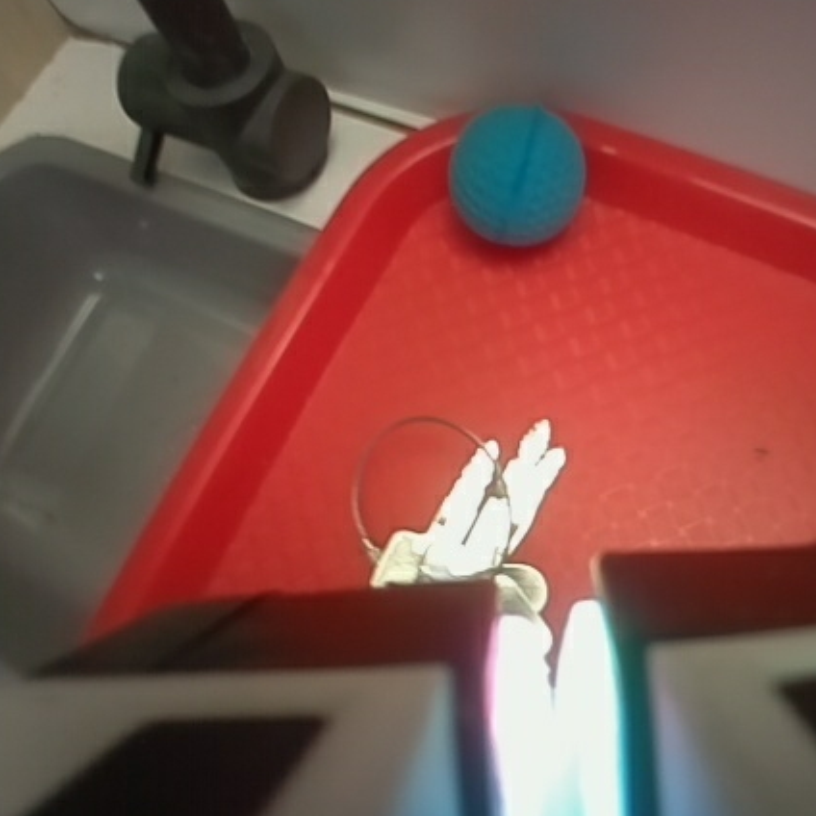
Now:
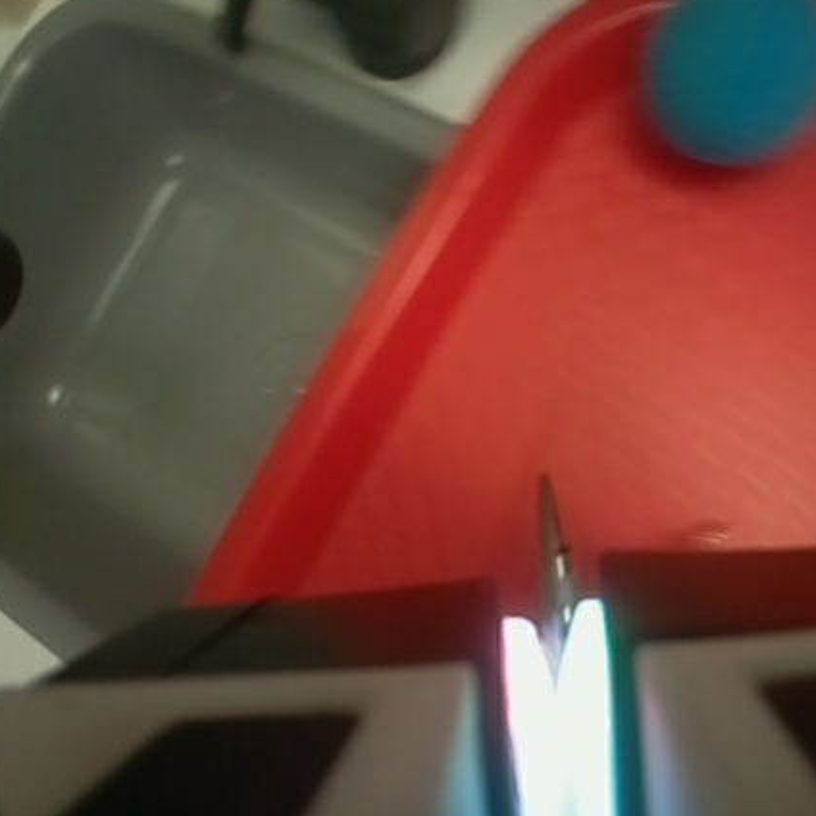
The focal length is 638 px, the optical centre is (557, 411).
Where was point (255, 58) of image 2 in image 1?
[164, 190]
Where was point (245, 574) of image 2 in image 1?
[148, 592]
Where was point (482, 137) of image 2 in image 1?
[335, 236]
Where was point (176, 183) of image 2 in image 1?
[99, 296]
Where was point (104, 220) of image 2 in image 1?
[36, 329]
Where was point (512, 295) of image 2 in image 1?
[368, 355]
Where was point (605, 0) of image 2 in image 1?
[427, 132]
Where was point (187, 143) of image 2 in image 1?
[109, 262]
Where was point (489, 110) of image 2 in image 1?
[340, 217]
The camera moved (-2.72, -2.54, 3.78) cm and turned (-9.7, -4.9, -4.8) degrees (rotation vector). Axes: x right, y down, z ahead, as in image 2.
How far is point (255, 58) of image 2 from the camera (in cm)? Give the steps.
In image 1: (164, 190)
Lens distortion: too large to triangulate
Depth: about 17.0 cm
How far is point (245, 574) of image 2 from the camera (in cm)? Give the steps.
In image 1: (148, 592)
Lens distortion: too large to triangulate
Depth: about 13.7 cm
